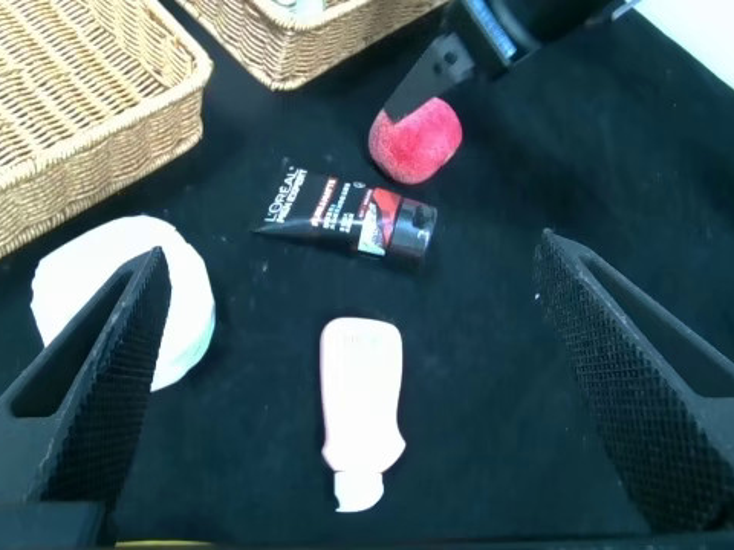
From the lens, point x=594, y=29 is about 25.2 inches away.
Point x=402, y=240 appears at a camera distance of 13.9 inches.
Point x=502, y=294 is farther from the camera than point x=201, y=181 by 2.2 inches.
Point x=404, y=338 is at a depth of 14.4 inches.
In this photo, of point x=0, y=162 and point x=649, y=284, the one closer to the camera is point x=0, y=162.
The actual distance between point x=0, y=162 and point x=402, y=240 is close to 11.0 inches.
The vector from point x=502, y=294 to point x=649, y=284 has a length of 6.3 inches.
